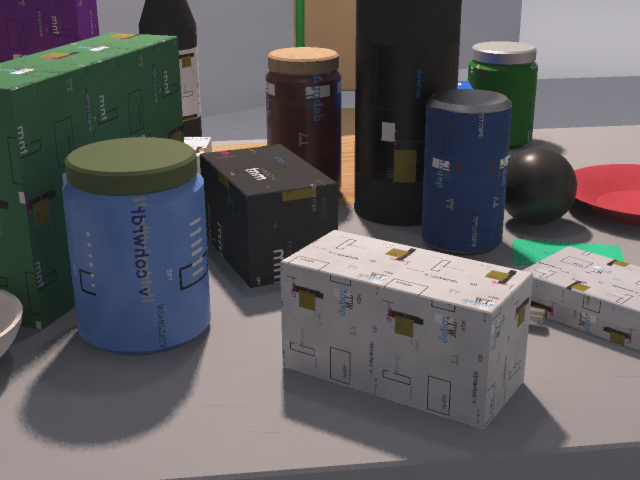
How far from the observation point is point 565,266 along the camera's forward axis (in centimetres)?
64.4

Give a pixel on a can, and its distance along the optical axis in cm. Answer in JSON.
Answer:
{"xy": [465, 170], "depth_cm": 70.5}

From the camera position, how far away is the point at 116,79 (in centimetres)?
66.3

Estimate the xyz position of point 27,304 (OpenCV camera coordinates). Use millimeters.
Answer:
(-195, 43, 613)

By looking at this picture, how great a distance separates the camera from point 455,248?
73.0 cm

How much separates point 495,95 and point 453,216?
101 mm

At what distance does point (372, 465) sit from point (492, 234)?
0.304 metres

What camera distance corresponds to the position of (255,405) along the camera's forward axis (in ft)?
1.735

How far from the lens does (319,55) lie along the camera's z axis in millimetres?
821

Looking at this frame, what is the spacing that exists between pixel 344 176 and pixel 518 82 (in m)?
0.223

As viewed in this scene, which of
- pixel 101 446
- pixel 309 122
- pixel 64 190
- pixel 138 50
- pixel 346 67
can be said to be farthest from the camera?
pixel 346 67

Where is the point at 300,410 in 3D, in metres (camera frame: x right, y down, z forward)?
(-0.011, 0.097, 0.524)

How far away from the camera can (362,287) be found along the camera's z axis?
51.6cm

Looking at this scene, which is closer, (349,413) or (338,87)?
(349,413)

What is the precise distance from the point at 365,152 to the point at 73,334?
0.304 m

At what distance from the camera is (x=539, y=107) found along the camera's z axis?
4898 mm

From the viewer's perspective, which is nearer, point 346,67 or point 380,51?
point 380,51

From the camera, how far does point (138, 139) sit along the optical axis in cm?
60.6
